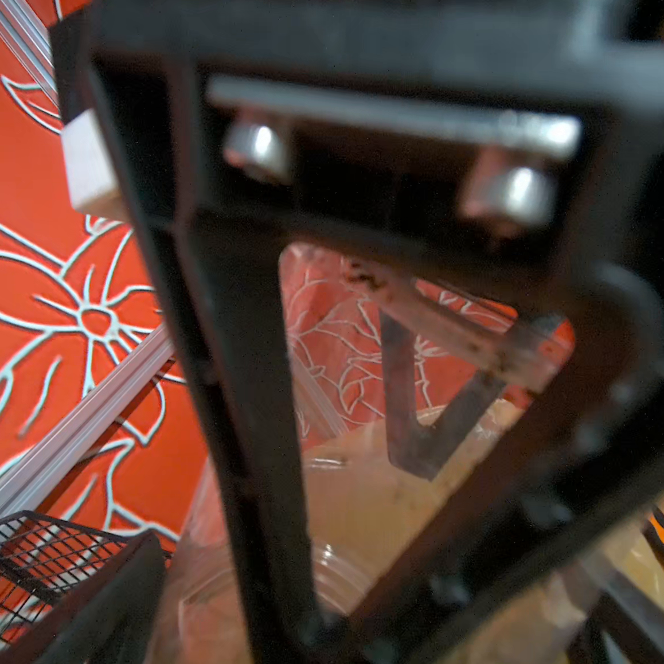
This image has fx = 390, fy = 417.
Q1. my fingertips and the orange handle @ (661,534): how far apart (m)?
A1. 0.43 m

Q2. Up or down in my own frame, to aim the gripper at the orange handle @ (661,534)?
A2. down

